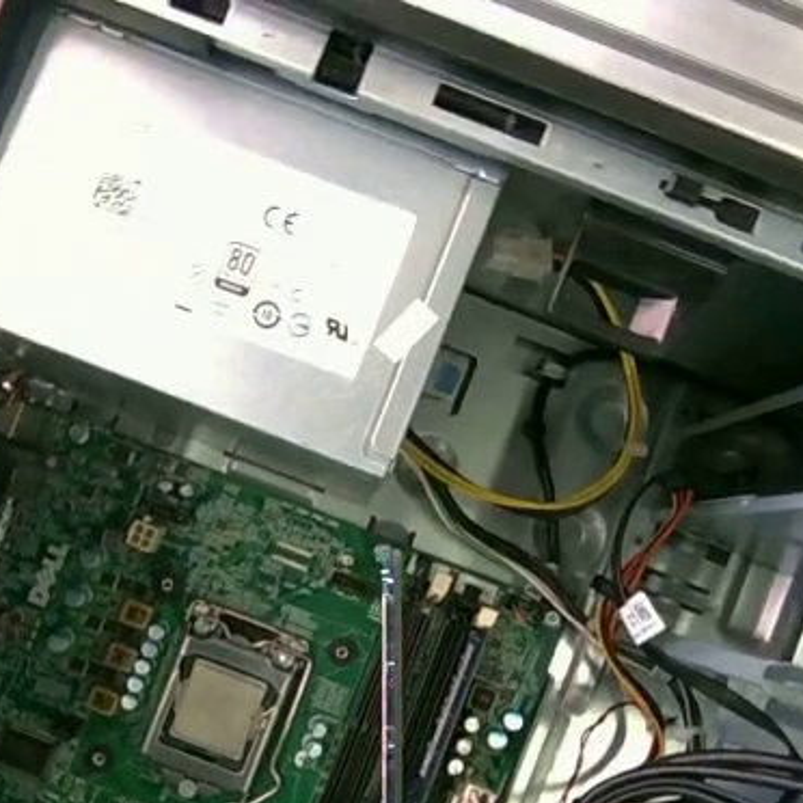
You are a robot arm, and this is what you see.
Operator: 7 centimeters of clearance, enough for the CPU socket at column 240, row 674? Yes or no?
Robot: yes
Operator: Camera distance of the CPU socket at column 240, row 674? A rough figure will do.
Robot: 34 centimeters
